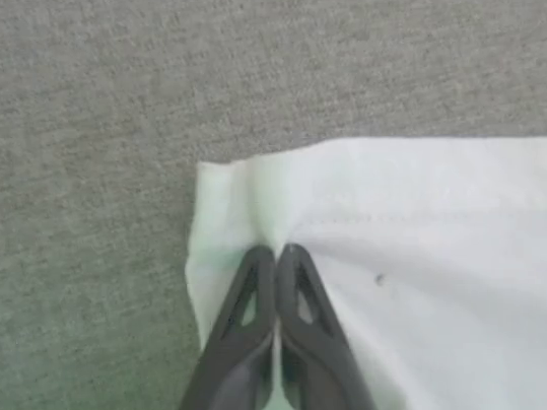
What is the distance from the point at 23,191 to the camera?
0.093 m

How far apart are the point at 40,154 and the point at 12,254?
0.020 metres

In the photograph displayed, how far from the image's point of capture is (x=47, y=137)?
9.6 cm

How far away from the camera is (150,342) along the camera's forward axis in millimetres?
93

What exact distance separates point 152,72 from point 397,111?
5.3cm

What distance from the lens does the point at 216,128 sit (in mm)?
102

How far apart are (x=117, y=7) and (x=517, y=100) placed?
0.091m

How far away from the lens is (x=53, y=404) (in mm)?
88

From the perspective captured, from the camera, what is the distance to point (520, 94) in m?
0.117

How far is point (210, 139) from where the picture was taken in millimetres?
101

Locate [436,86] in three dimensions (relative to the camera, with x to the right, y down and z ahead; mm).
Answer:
(37, -27, 113)

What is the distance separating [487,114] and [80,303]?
9.7 cm

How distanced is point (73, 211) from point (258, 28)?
0.054 m

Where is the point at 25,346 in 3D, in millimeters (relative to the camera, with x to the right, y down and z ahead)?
(-46, 26, 89)

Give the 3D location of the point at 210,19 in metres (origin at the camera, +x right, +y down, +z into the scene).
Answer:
(-0.013, -0.040, 0.106)

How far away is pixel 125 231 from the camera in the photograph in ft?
0.313

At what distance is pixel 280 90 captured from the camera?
0.106 metres
